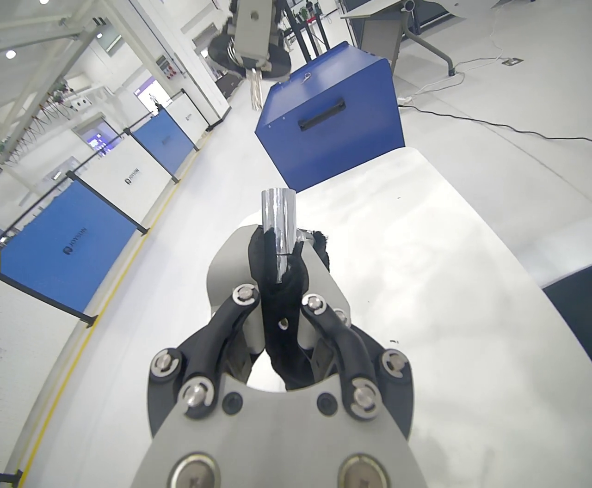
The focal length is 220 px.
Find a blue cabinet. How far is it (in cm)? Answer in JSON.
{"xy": [332, 129], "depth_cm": 66.3}
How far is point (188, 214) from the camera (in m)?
2.890
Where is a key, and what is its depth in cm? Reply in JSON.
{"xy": [256, 91], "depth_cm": 14.0}
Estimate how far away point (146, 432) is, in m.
1.147
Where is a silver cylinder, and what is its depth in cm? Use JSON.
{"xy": [277, 227], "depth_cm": 12.0}
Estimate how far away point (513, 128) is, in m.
1.206
